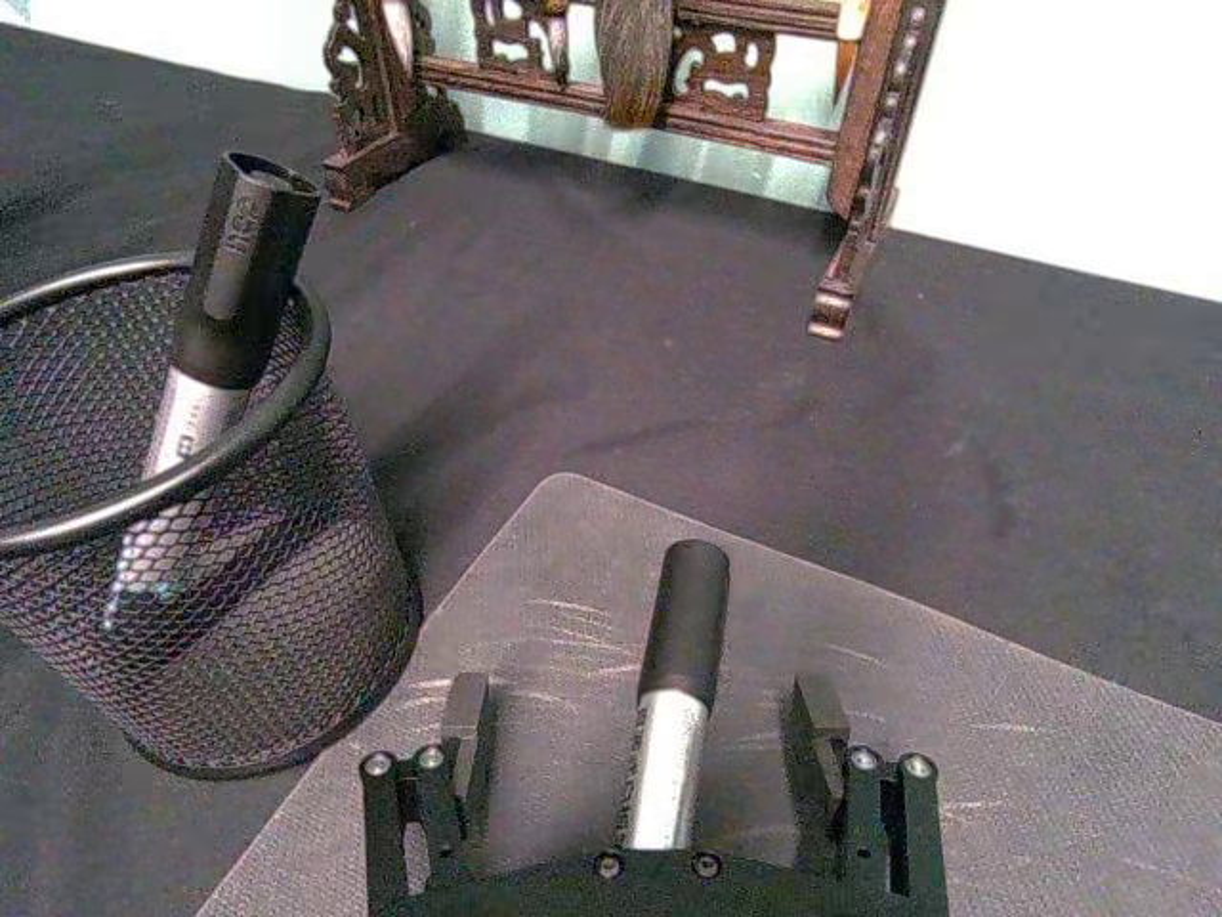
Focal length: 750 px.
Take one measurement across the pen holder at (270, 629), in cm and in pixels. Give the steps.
True span ≈ 12.5 cm
Opposite edges: (97, 268), (263, 771)
Apparent span = √((263 - 97)² + (771 - 268)²) = 530 px
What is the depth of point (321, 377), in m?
0.16
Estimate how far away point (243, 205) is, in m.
0.14
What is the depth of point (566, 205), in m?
0.38
